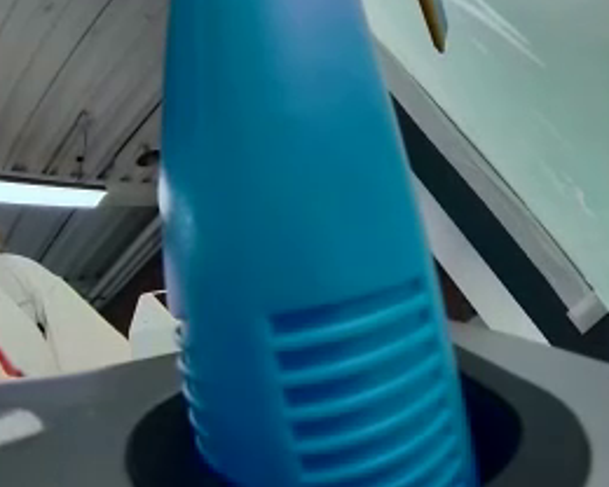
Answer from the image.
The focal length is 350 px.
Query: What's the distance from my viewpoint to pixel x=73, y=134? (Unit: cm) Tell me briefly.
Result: About 221 centimeters from the camera.
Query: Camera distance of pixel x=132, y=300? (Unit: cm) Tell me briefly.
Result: Around 400 centimeters.
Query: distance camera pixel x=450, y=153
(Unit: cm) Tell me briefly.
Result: Roughly 57 centimeters from the viewpoint.
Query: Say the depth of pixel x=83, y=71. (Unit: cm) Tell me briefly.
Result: Around 181 centimeters.
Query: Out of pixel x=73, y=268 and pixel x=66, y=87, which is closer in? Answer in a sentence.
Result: I'd say pixel x=66, y=87.
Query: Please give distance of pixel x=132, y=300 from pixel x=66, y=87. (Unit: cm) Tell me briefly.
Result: Close to 267 centimeters.
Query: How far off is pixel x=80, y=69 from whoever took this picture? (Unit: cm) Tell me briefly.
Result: Roughly 178 centimeters.
